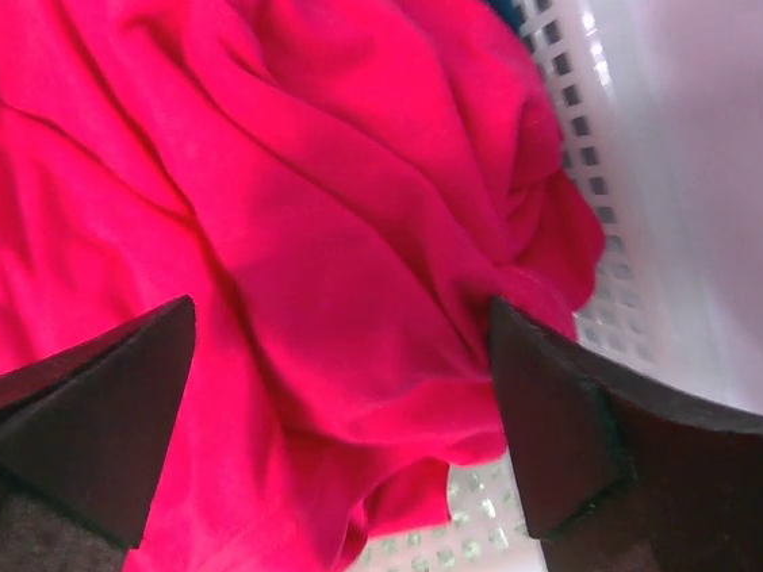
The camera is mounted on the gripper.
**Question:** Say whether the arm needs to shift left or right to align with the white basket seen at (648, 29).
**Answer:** Right.

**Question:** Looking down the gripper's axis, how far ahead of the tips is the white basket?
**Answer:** Approx. 6.2 cm.

